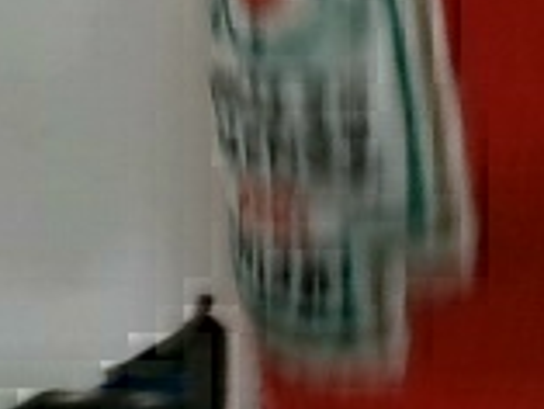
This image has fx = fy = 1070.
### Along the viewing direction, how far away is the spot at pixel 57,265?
0.176 m

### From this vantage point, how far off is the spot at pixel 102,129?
0.178 m

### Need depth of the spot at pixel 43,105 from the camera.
0.177 m

